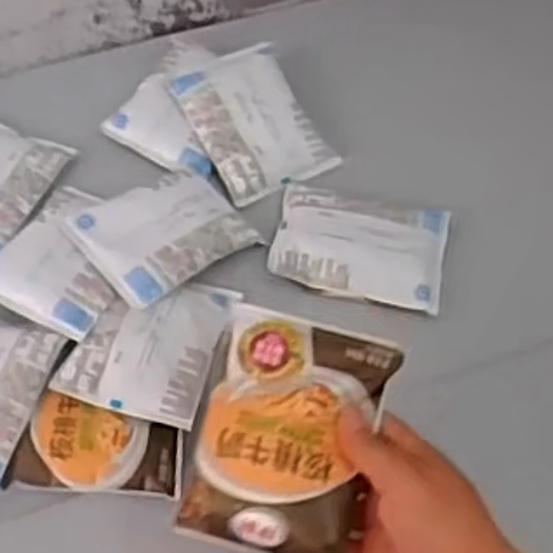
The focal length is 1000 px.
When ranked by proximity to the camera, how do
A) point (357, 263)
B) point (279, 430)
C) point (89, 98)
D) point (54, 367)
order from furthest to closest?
point (89, 98), point (357, 263), point (54, 367), point (279, 430)

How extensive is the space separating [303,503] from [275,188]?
0.346m

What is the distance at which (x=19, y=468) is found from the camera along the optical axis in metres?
0.647

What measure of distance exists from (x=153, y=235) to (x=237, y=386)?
0.222 meters

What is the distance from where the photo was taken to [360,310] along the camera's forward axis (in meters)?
0.756

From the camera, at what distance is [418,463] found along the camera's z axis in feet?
1.644

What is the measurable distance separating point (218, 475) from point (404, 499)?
10.1 centimetres

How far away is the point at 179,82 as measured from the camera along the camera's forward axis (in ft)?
2.703

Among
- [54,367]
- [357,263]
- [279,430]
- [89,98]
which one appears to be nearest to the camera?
[279,430]

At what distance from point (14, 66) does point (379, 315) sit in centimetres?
38.6

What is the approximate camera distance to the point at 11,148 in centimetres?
79.3

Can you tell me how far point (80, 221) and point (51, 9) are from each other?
208 millimetres

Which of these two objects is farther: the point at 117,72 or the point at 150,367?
the point at 117,72

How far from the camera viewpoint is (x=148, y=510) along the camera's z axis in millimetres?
633

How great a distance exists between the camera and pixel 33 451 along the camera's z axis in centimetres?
65.2

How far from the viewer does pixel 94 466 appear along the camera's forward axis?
0.651 m

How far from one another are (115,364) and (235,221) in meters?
0.157

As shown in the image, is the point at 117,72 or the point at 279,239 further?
the point at 117,72

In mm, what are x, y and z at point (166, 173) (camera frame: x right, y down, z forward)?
(-89, -84, 803)

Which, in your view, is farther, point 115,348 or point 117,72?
point 117,72

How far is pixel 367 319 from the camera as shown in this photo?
75.6cm

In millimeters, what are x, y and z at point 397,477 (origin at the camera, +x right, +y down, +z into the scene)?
(60, 101, 501)

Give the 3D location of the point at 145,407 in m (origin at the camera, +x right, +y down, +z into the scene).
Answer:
(-0.089, 0.089, 0.668)
